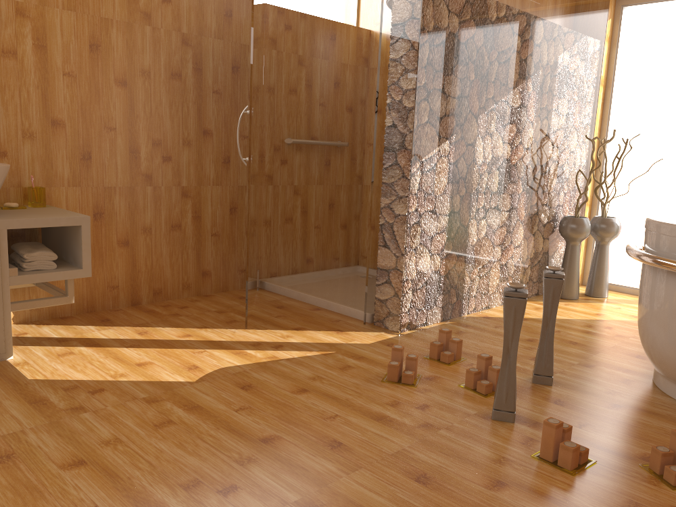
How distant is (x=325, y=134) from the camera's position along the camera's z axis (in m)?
4.11

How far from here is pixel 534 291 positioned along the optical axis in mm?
3928

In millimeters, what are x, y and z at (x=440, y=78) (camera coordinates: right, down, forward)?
(495, -847, 2897)

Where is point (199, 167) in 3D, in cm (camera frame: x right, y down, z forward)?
(-80, -49, 347)

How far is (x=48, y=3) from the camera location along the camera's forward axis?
110 inches

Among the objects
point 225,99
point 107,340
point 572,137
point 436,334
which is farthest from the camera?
point 572,137

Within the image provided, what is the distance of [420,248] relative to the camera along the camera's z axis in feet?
9.82

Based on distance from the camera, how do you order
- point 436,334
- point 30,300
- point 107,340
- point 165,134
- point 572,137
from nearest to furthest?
point 30,300 < point 107,340 < point 436,334 < point 165,134 < point 572,137

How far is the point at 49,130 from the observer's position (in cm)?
287

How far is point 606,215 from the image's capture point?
4.04 metres

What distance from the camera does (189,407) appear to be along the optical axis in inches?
81.2

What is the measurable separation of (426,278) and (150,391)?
4.88 feet

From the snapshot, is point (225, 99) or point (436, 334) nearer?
point (436, 334)

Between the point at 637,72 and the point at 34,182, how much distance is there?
381cm

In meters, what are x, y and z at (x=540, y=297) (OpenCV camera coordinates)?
(1.35, 0.29, 3.99)

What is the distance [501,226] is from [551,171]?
64 centimetres

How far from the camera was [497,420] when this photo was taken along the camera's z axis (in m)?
2.08

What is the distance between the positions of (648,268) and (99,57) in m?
2.68

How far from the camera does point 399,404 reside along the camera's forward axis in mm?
2171

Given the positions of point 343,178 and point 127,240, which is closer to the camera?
point 127,240

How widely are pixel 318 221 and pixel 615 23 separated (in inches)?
96.8

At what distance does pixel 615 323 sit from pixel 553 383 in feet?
3.95

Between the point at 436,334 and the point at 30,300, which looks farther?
the point at 436,334
